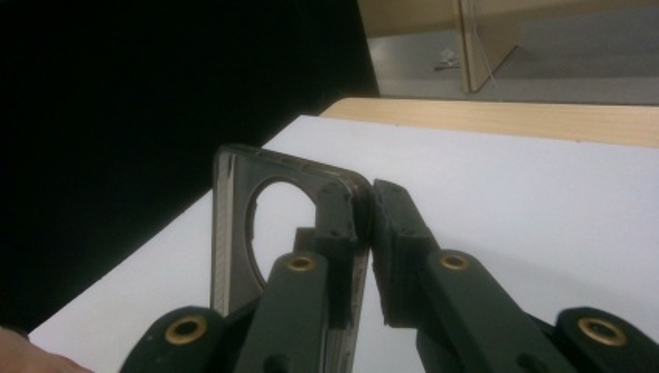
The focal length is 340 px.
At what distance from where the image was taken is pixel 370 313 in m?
0.248

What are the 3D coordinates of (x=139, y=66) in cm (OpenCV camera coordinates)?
(-52.9, -34.0, 93.4)

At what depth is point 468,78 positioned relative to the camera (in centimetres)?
169.0

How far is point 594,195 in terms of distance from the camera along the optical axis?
0.848 feet

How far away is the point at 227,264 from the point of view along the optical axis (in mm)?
137

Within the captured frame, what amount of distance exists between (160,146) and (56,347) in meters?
0.753

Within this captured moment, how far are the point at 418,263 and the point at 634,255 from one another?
0.739 feet

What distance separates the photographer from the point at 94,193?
34.34 inches

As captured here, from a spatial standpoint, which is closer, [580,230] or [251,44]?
[580,230]

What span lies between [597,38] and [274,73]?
166.1cm

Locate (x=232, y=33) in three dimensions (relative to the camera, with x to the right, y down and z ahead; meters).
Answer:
(-0.332, -0.531, 1.154)

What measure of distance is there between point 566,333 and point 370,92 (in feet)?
4.927

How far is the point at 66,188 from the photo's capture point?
0.824m

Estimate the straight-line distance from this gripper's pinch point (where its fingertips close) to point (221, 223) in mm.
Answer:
52

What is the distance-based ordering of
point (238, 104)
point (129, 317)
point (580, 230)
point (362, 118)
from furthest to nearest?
point (238, 104) > point (362, 118) > point (129, 317) > point (580, 230)

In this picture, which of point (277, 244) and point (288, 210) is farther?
point (288, 210)

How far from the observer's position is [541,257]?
0.235 m

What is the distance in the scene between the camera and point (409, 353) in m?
0.216

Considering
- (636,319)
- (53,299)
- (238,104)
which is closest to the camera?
(636,319)

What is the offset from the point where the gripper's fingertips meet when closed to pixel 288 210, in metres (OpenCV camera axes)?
(-0.055, 0.017, 0.268)

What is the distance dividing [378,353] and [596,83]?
1.748m

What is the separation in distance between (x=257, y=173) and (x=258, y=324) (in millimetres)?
59

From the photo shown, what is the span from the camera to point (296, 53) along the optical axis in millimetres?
1381

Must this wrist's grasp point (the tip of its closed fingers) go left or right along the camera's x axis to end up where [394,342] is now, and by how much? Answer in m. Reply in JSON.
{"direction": "right", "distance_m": 0.035}

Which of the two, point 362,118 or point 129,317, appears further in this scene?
point 362,118

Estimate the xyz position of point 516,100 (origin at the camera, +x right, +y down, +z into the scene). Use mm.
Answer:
(862, -403, 1541)

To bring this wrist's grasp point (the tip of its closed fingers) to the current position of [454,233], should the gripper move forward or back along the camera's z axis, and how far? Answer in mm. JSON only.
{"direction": "forward", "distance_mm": 164}
